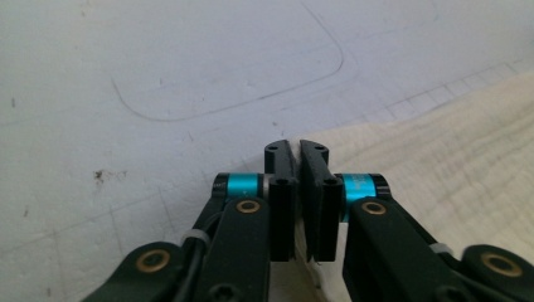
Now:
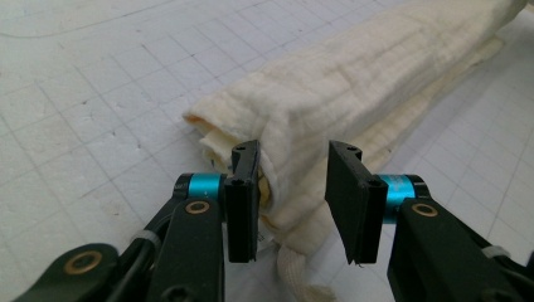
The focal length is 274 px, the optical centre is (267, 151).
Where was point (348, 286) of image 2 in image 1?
out of view
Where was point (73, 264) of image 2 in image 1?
on the gripper
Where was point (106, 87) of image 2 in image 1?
hidden
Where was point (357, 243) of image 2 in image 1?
on the gripper
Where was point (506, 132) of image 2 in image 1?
out of view
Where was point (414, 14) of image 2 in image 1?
out of view
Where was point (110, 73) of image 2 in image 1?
hidden
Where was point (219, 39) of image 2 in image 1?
[366, 150]
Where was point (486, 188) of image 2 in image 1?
out of view
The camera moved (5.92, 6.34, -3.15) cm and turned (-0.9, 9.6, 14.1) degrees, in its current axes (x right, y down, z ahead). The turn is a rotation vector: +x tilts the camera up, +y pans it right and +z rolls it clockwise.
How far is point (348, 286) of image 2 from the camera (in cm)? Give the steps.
Same point in image 1: out of view, so can't triangulate
Depth by eye ≈ 11.5 cm
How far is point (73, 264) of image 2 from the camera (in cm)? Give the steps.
Same point in image 1: it moves with the camera, so can't triangulate
Depth by eye ≈ 5.3 cm
